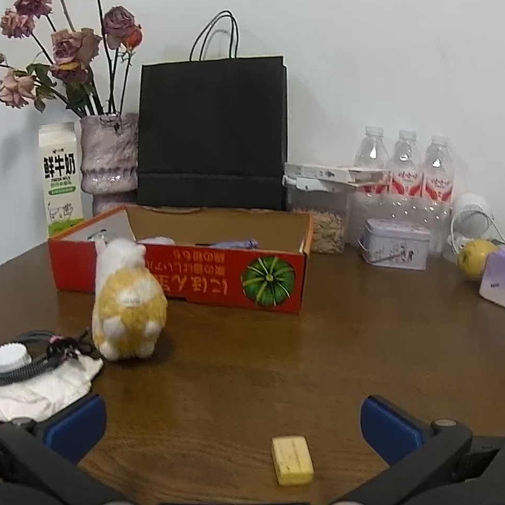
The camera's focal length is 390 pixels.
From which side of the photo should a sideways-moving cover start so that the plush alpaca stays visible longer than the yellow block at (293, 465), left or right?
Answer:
right
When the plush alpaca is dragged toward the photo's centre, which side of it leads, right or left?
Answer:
right
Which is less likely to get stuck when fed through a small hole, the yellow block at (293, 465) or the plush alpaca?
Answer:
the yellow block
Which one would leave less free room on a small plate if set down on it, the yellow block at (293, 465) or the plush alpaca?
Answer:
the plush alpaca
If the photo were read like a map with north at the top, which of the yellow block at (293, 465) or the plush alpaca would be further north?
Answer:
the plush alpaca
